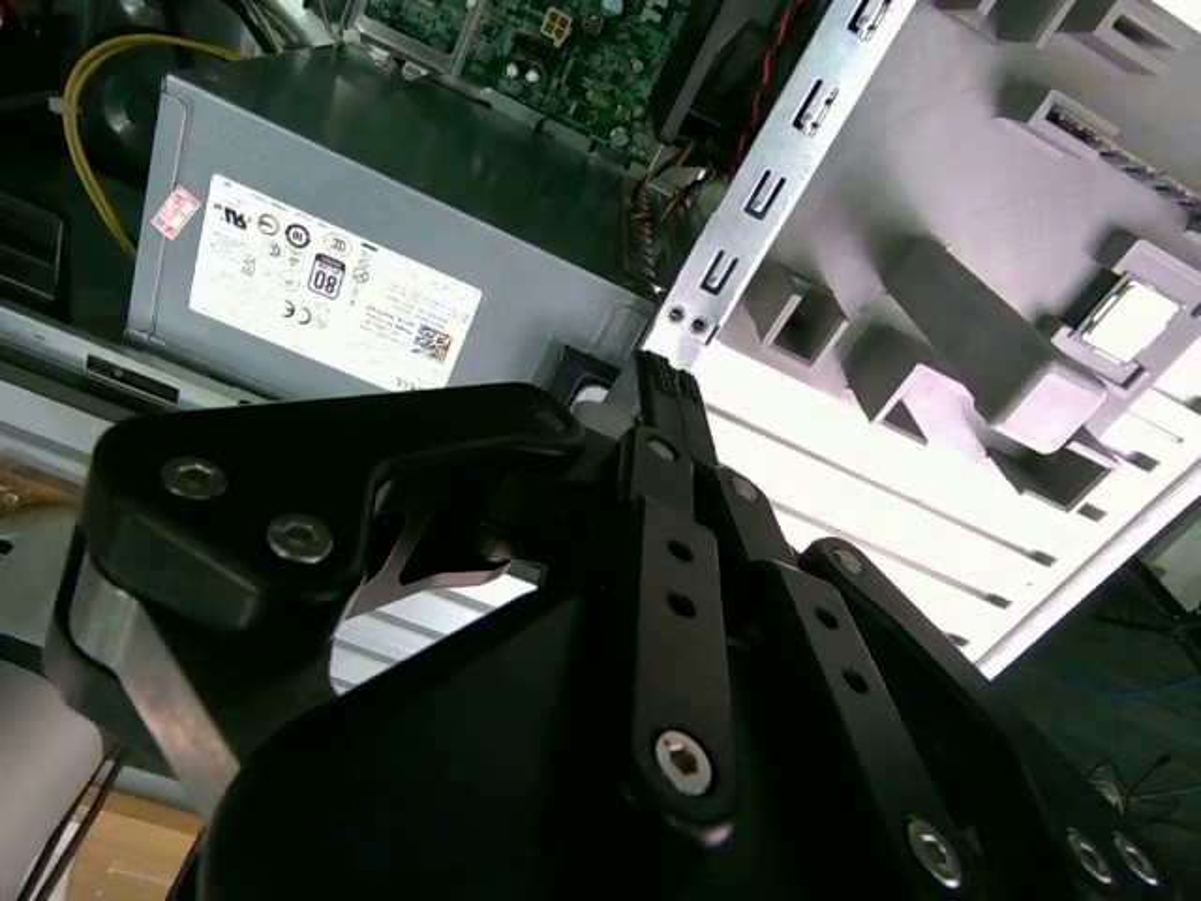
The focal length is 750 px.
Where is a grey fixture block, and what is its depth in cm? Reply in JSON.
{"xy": [1033, 393], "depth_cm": 23.5}
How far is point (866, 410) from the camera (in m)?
0.365
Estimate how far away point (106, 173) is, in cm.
34.3
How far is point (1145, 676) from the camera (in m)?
1.704
